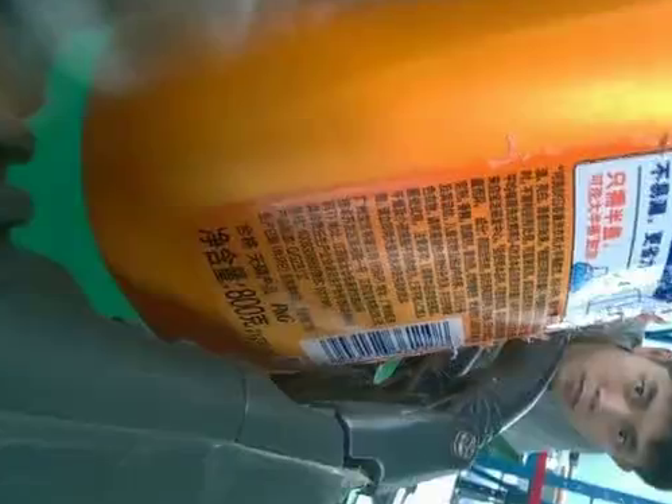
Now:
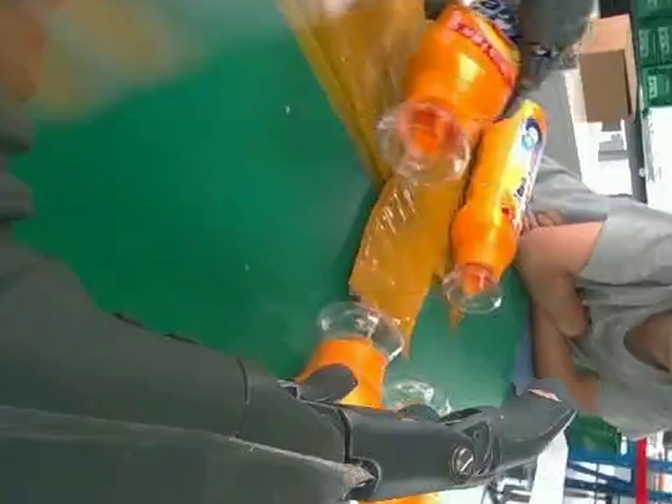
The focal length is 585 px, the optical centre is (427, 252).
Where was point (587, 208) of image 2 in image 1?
hidden
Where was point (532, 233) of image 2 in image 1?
hidden
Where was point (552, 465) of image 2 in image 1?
hidden
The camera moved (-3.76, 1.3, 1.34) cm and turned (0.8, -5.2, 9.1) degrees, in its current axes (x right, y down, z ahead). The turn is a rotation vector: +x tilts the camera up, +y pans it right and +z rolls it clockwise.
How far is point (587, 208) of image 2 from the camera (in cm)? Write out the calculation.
Match in image 1: hidden, so can't triangulate
Estimated depth: about 92.4 cm
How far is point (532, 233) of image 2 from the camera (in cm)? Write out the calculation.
Match in image 1: hidden, so can't triangulate
Estimated depth: about 87.6 cm
